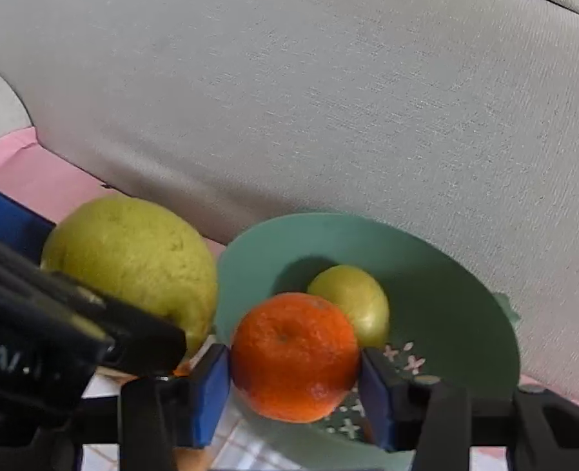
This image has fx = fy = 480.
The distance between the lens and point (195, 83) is 16.4 in.
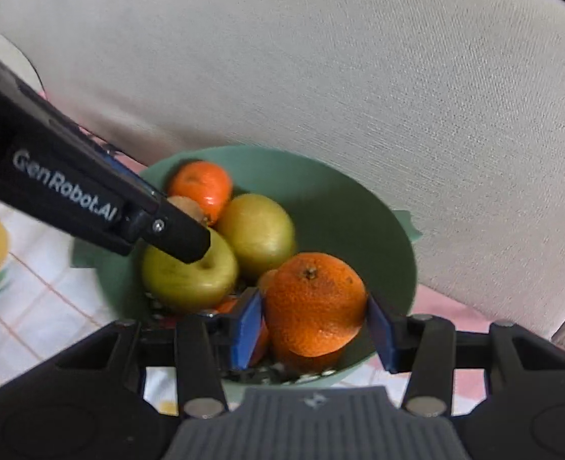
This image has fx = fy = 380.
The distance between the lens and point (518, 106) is 10.0 in.
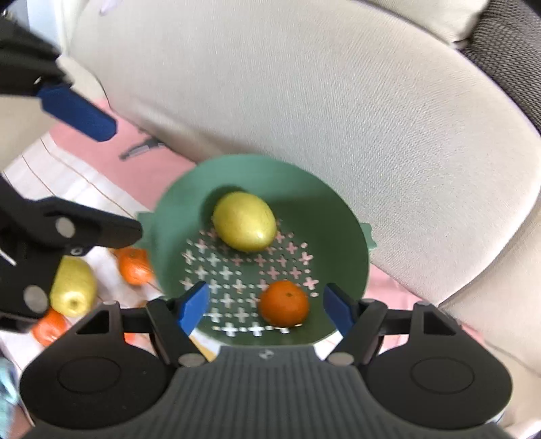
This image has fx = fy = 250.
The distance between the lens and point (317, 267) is 10.8 in.
